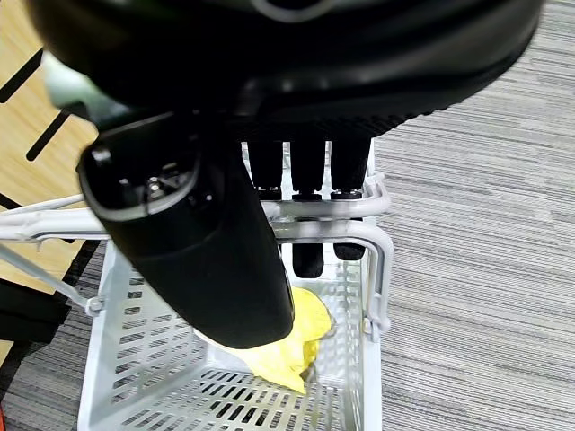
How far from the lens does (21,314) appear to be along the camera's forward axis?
1.638 feet

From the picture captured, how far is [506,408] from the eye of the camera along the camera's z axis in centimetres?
49.2

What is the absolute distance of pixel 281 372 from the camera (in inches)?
14.37

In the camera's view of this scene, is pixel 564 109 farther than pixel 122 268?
Yes

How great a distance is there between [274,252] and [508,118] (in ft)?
3.633

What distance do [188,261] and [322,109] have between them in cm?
4.2

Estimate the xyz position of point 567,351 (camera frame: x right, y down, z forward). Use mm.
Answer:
(564, 255, 530)

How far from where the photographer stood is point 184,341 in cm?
37.0

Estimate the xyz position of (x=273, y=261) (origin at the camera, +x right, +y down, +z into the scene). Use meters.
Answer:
(-0.004, 0.011, 0.077)

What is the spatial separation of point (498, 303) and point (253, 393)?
21.93 inches

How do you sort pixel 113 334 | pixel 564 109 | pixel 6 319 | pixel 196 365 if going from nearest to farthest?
pixel 113 334
pixel 196 365
pixel 6 319
pixel 564 109

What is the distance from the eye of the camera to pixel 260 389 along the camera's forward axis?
354mm

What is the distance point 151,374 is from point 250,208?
34.4 centimetres

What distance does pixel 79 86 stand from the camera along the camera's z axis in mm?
49

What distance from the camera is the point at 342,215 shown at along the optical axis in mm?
111

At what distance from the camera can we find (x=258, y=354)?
1.248ft

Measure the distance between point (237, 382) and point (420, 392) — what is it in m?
0.365

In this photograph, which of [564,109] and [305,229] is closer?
[305,229]

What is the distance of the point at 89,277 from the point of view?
638 millimetres

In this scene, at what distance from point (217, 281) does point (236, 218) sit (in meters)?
0.017

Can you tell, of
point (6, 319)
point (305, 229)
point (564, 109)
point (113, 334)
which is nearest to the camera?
point (305, 229)

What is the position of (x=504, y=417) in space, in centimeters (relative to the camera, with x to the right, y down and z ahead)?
(39.7, 35.2, 48.5)

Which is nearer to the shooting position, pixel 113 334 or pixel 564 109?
pixel 113 334
